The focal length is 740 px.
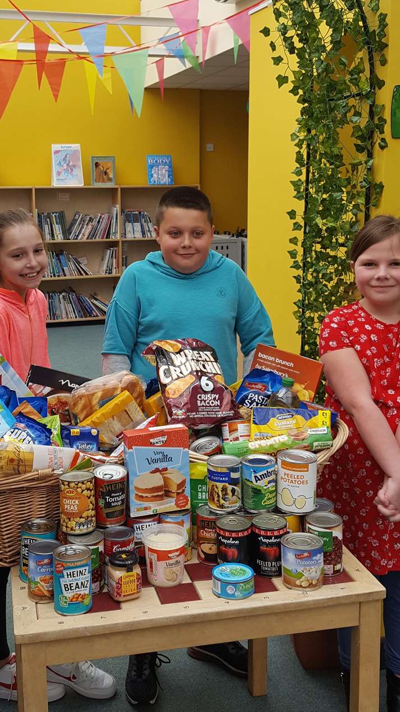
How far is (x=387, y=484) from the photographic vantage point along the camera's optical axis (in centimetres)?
175

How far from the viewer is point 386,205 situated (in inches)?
81.9

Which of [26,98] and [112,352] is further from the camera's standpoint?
[26,98]

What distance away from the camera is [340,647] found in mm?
2090

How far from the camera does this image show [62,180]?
8057 mm

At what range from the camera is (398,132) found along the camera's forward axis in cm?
204

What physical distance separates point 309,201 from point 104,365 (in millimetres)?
772

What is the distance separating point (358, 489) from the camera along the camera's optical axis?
1913 millimetres

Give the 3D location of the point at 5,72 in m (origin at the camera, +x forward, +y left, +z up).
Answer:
(6.02, 1.63, 2.37)

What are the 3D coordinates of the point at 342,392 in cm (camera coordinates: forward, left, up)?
(179, -34, -9)

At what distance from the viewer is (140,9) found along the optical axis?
836cm

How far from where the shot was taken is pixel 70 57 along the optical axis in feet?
23.8

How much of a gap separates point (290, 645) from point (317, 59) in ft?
5.93

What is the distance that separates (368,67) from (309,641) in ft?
5.44

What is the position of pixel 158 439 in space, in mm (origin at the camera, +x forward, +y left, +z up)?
(1375, 77, -154)

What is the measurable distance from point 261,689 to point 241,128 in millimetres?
7790

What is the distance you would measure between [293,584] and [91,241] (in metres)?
7.39

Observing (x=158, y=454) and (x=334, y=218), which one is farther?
(x=334, y=218)

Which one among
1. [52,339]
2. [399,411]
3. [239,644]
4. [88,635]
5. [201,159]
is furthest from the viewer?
[201,159]

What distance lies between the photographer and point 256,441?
1.49m

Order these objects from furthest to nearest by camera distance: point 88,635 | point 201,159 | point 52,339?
point 201,159 > point 52,339 > point 88,635

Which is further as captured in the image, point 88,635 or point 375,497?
point 375,497

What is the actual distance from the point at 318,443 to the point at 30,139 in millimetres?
7270
